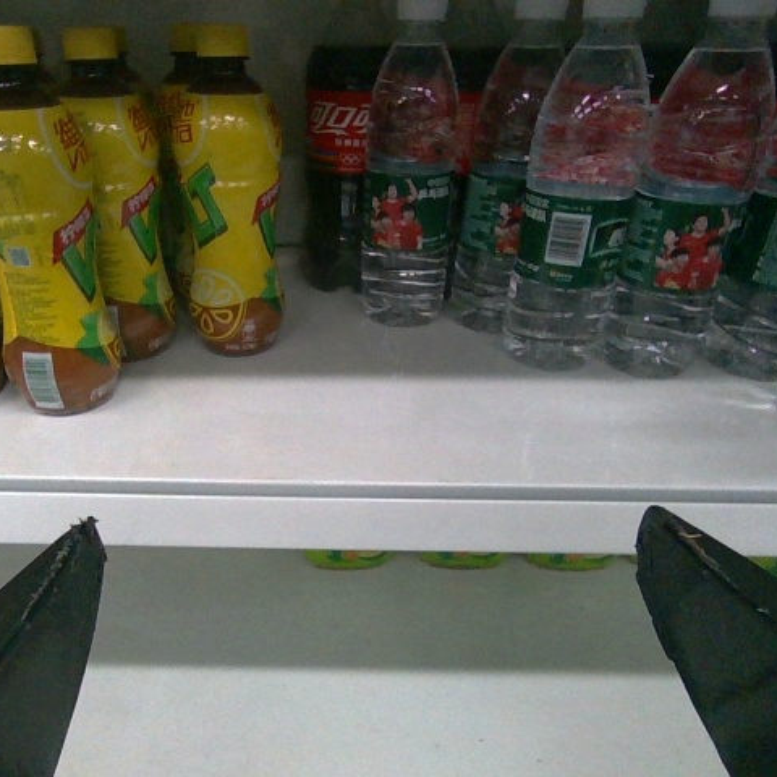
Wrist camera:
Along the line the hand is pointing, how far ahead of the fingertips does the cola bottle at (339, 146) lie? Roughly 44.7 cm ahead of the tips.
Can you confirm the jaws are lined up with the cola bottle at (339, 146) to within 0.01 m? no
